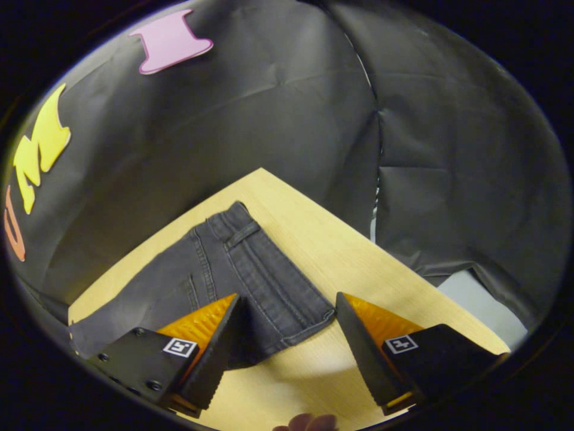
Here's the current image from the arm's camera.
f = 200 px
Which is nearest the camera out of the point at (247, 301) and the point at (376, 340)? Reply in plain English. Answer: Closer: the point at (376, 340)
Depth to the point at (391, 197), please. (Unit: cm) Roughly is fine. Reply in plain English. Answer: Estimated at 65cm.
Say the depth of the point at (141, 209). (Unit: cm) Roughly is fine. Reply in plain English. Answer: Looks like 36cm.
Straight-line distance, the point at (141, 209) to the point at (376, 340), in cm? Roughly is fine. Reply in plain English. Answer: Looks like 50cm.
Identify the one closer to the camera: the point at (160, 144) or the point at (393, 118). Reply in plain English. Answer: The point at (160, 144) is nearer the lens.
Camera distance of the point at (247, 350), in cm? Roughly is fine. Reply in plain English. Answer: Roughly 12cm from the viewpoint.
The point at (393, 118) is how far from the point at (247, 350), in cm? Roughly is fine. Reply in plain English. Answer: approx 73cm
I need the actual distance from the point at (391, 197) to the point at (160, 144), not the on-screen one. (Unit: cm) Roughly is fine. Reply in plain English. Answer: Straight line: 75cm.
